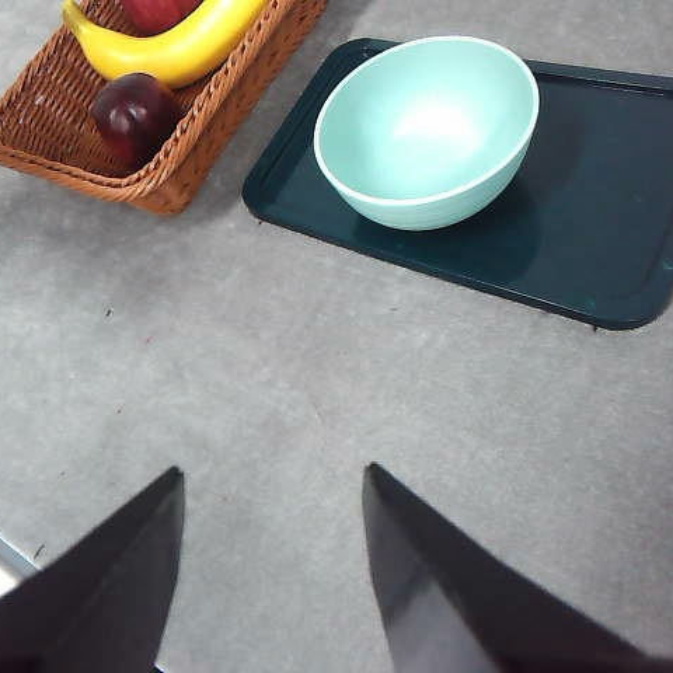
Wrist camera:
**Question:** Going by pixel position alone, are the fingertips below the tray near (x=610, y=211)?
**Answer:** yes

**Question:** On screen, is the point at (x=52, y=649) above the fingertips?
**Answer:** no

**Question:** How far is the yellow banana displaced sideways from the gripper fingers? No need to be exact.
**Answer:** left: 7 centimeters

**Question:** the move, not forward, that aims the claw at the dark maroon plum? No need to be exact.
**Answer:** left: 9 centimeters / up: 5 centimeters

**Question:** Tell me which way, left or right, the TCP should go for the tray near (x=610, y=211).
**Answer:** right

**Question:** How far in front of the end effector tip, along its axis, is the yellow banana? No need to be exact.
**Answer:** about 41 centimeters

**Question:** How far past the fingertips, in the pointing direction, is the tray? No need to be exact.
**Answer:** about 24 centimeters

